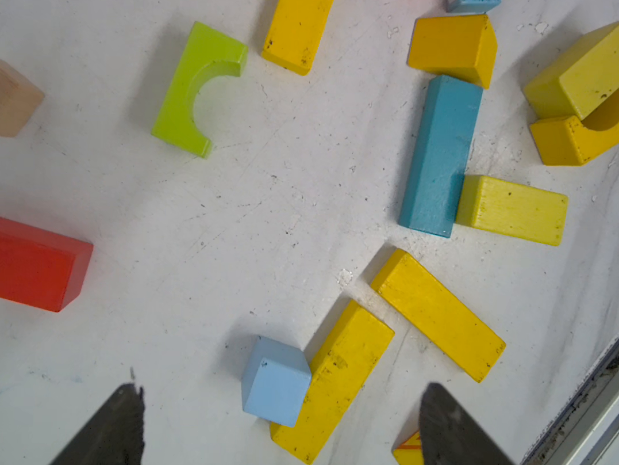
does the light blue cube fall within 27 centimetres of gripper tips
yes
